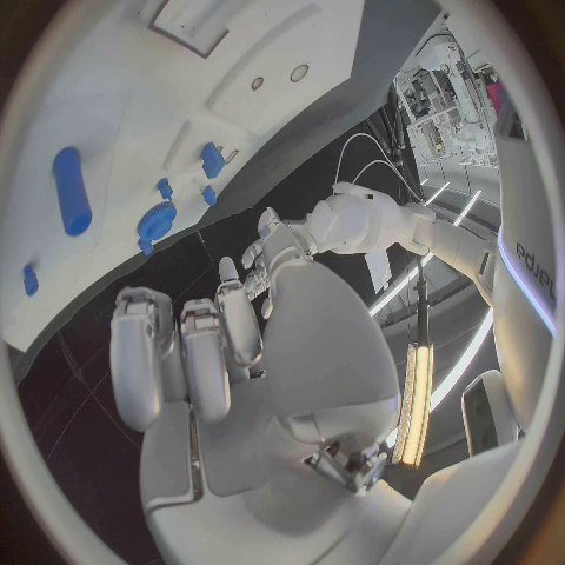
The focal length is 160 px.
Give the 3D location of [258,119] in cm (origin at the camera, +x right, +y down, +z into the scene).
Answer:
(-2.3, -15.7, 15.2)

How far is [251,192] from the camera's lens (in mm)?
487

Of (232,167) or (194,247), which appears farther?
(194,247)

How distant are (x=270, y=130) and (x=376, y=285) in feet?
4.219

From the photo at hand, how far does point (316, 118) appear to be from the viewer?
0.797 feet

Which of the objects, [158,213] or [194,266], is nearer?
[158,213]

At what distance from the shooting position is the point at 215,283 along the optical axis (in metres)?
0.943

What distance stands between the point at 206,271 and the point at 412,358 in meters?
1.116

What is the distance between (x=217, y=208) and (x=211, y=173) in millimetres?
271

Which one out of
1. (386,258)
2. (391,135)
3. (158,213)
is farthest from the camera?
(386,258)

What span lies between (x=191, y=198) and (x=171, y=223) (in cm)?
5.2

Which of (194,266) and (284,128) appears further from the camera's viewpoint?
(194,266)

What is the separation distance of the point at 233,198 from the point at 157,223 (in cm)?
27.7

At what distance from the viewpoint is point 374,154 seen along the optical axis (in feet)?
2.110

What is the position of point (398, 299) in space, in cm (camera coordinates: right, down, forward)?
(267.1, 30.0, 292.1)

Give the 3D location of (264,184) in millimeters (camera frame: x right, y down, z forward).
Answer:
(-45, -271, 508)

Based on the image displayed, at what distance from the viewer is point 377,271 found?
3.757 ft

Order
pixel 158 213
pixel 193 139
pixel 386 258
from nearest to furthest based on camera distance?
pixel 193 139, pixel 158 213, pixel 386 258

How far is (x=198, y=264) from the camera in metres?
0.869

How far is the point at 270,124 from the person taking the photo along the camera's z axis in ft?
0.582

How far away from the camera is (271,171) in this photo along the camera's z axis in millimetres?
422

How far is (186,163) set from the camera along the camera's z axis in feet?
0.440

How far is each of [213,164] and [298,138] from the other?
256 mm
